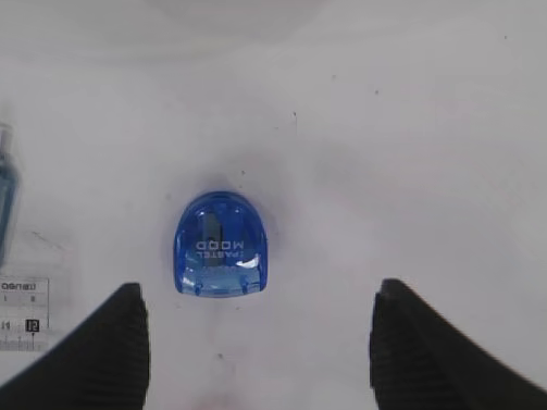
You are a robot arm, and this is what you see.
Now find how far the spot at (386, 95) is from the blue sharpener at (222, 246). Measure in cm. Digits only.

9.0

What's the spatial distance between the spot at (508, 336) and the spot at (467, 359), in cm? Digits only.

17.4

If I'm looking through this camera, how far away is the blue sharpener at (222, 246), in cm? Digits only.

20.1

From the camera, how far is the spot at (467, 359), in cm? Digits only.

8.6

